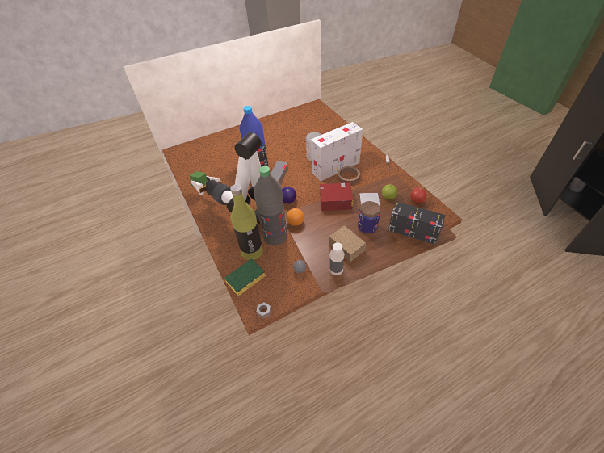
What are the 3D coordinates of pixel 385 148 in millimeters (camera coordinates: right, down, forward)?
(635, -589, 2589)

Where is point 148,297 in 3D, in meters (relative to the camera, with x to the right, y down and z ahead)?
(-0.808, 0.375, 1.847)

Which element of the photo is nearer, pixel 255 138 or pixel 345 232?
pixel 255 138

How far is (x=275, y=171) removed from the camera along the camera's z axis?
1.430m

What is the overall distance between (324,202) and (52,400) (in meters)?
1.464

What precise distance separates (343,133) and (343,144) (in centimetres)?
4.0

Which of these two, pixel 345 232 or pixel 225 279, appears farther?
pixel 345 232

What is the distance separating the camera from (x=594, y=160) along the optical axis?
210.4cm

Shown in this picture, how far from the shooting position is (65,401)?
152.9cm

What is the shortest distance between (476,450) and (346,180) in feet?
3.828

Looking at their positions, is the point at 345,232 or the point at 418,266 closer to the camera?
the point at 345,232

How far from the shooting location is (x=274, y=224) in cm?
113.8

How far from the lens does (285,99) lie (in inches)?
69.60

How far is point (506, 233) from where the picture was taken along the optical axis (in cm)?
201.0

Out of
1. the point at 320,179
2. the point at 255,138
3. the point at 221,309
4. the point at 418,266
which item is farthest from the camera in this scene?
the point at 418,266

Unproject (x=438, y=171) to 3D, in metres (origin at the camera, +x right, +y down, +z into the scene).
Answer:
(0.963, -0.387, 2.395)

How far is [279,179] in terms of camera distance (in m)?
1.404

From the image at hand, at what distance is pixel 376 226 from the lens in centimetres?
121.4

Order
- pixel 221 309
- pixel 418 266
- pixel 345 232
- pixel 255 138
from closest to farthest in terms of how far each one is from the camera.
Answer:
1. pixel 255 138
2. pixel 345 232
3. pixel 221 309
4. pixel 418 266

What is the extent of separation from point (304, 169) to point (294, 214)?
32.3cm

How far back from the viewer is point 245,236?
1088 millimetres

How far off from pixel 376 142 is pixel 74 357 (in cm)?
230.4

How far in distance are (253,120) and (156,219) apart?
49.68 inches
